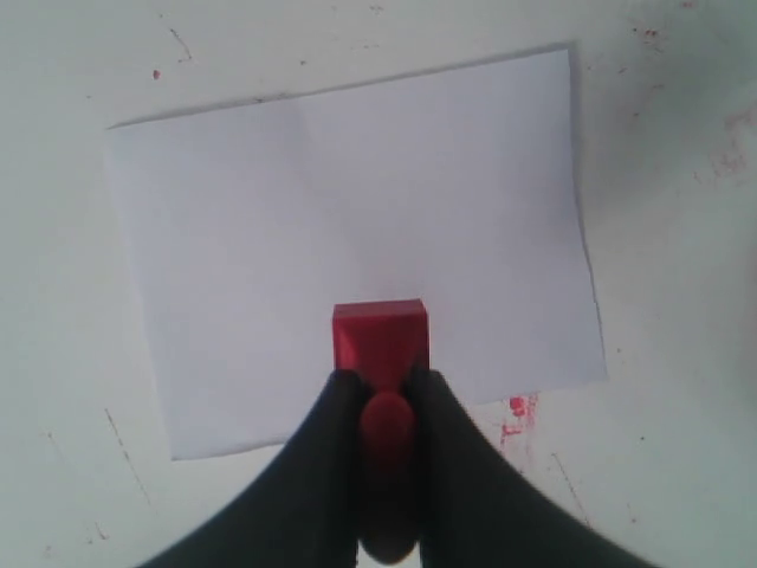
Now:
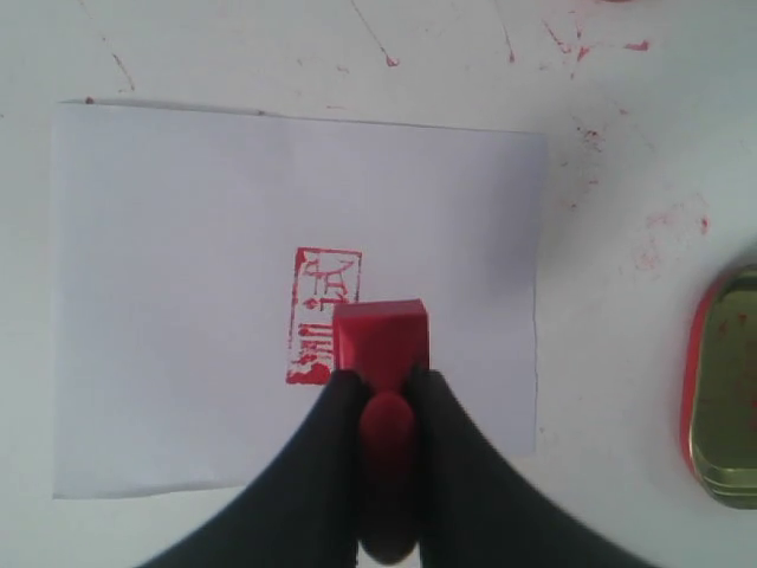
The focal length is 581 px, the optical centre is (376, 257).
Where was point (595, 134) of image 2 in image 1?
[655, 33]
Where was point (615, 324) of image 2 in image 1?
[694, 238]
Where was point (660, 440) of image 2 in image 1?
[756, 358]
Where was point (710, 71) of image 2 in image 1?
out of view
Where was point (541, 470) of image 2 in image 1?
[617, 392]
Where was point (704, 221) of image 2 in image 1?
out of view
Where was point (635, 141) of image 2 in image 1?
[704, 35]
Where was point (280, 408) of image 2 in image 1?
hidden
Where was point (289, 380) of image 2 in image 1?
hidden
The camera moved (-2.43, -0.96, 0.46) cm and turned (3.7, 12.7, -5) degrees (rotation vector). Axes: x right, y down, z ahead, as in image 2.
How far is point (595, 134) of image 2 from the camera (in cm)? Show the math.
Match in image 1: (655, 33)
Lens distortion: small
Without the rotation = (655, 33) rotated by (-3.7, -12.7, 5) degrees = (520, 108)
Disparity in x = 520 - 595 = -75 px
Pixels from centre = 520 - 376 = 144 px
Depth = (focal length * move right - pixels from centre * move ahead) / disparity = (581 * (-2.43) - 144 * 0.46) / (-75) = (-1411.83 - 66.24) / (-75) = -1478.07 / (-75) = 19.7 cm
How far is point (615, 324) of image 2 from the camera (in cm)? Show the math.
Match in image 1: (694, 238)
Lens distortion: small
Without the rotation = (694, 238) rotated by (-3.7, -12.7, 5) degrees = (542, 296)
Disparity in x = 542 - 615 = -73 px
Pixels from centre = 542 - 376 = 166 px
Depth = (focal length * move right - pixels from centre * move ahead) / disparity = (581 * (-2.43) - 166 * 0.46) / (-73) = (-1411.83 - 76.36) / (-73) = -1488.19 / (-73) = 20.4 cm
